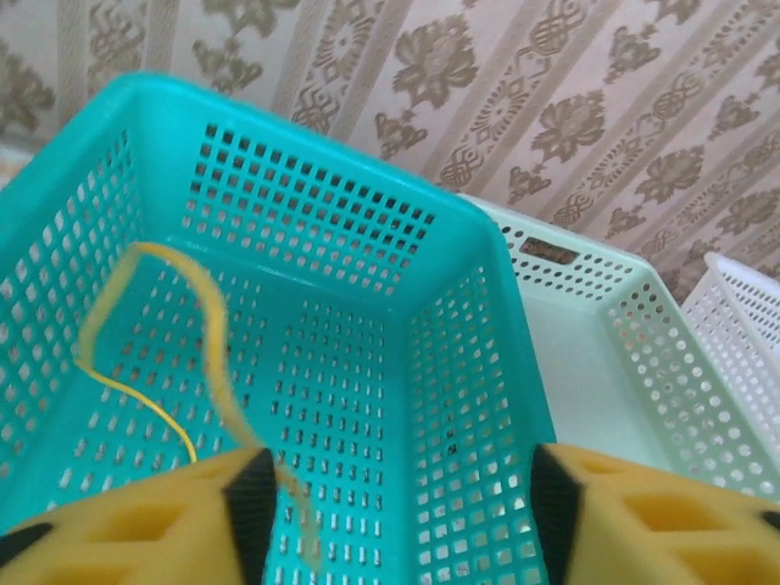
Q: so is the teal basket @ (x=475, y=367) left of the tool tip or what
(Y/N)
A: N.
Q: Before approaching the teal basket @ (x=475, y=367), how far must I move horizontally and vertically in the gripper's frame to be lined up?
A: 4.8 centimeters right, 9.7 centimeters down.
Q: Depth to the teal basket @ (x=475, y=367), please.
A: About 29.3 centimeters.
